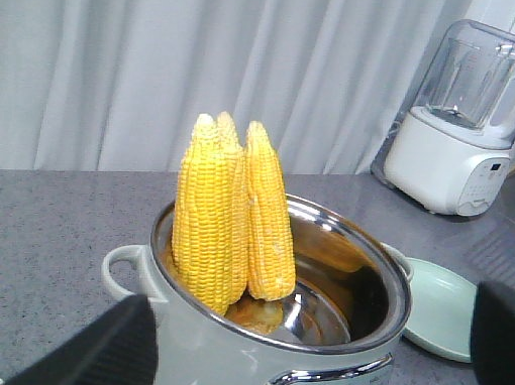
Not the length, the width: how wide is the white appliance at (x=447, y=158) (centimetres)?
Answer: 21.5 centimetres
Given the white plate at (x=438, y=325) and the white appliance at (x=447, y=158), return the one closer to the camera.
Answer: the white plate
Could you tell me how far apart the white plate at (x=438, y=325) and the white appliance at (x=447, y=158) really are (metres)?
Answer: 0.391 metres
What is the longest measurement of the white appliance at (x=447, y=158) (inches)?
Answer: 14.3 inches
